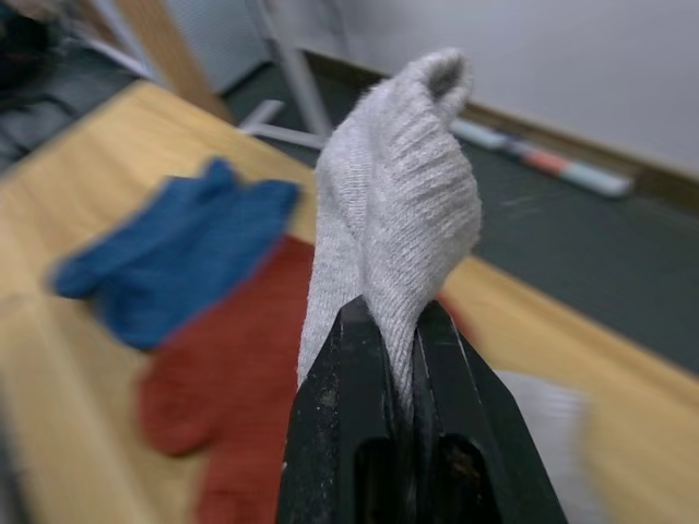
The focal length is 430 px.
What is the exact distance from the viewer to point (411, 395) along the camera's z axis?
2.74 inches

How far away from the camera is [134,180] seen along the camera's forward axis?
1.516 feet

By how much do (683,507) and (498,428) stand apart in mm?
181

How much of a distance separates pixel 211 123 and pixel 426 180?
464mm

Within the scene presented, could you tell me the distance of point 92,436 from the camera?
0.895ft

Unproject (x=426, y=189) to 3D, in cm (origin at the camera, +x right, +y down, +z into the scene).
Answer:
(1.3, -1.2, 7.5)

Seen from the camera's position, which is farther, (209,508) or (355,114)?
(209,508)

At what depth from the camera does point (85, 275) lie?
34.5 centimetres

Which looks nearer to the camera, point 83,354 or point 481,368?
point 481,368

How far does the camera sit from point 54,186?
510 mm

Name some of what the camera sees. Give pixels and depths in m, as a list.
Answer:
- held grey sock (399,207): 0.076 m

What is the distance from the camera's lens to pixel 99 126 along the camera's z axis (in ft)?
1.846

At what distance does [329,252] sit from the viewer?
4.62 inches

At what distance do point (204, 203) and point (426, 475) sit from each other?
35.0 cm

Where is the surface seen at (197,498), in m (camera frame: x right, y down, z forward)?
(-0.081, 0.126, 0.225)

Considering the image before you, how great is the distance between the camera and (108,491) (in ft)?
0.811

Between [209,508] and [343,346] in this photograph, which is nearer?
[343,346]

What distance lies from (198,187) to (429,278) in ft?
1.144
